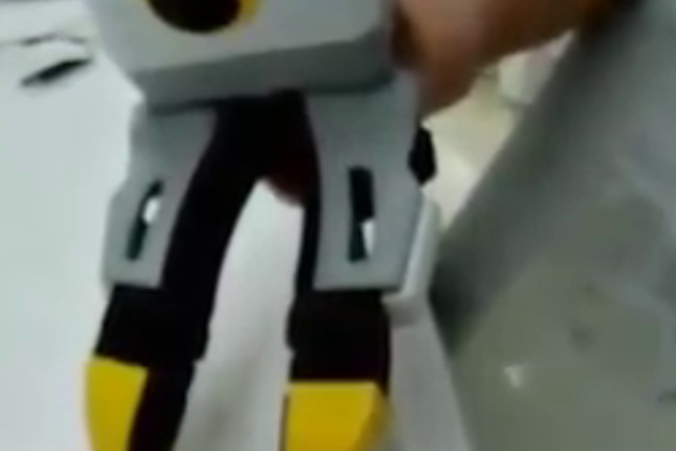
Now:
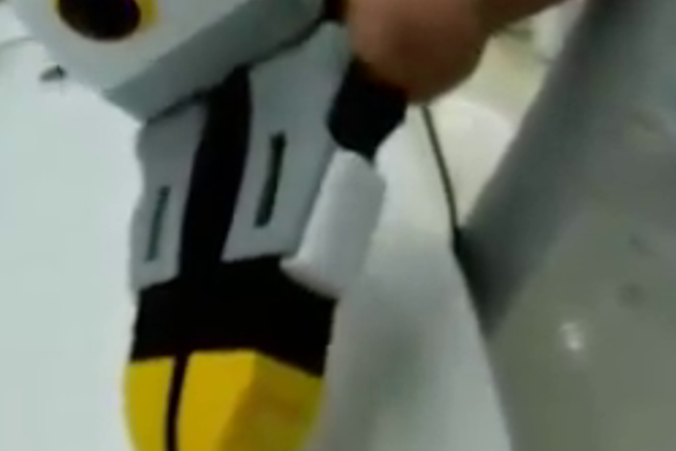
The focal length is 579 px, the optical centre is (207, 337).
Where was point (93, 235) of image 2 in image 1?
[72, 241]
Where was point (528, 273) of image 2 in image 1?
[481, 310]
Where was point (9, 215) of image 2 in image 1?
out of view
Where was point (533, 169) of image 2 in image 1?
[497, 211]
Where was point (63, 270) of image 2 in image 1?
[42, 273]
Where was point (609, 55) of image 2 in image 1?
[578, 110]
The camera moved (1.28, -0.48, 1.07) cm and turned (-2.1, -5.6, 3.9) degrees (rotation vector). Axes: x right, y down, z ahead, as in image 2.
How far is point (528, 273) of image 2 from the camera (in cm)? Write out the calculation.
Match in image 1: (481, 310)
Lens distortion: too large to triangulate
Depth by eye ≈ 22.5 cm
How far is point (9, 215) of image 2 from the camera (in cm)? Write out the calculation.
Match in image 1: out of view, so can't triangulate
Depth by eye ≈ 32.1 cm
